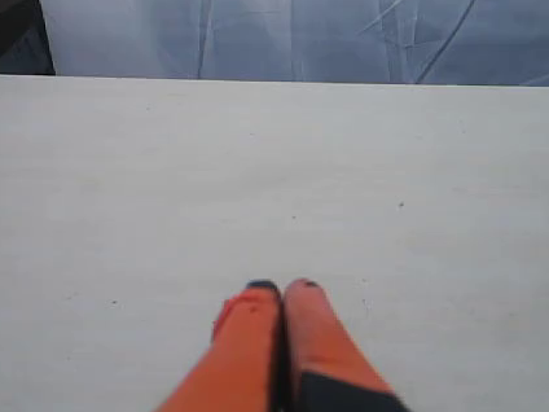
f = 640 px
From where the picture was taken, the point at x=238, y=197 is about 51 centimetres away.
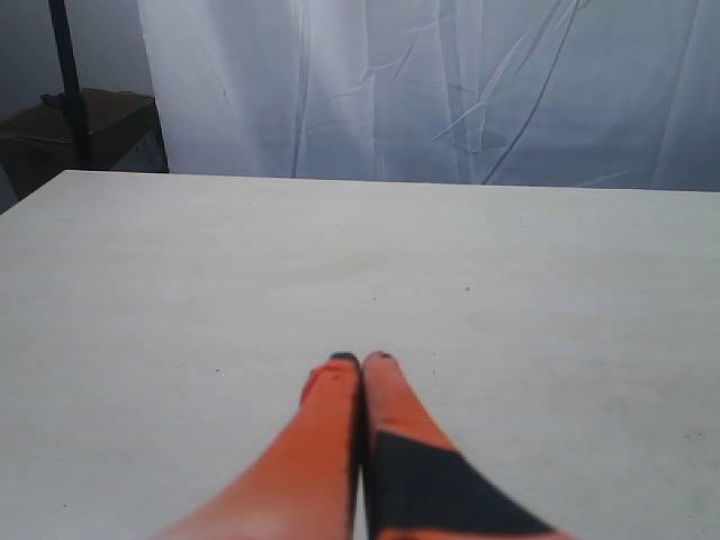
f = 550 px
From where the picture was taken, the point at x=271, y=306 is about 47 centimetres away.
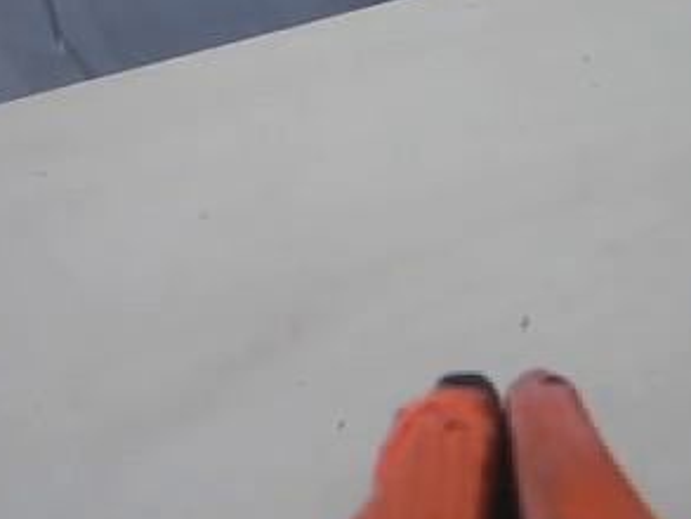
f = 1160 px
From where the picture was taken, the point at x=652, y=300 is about 48 centimetres away.
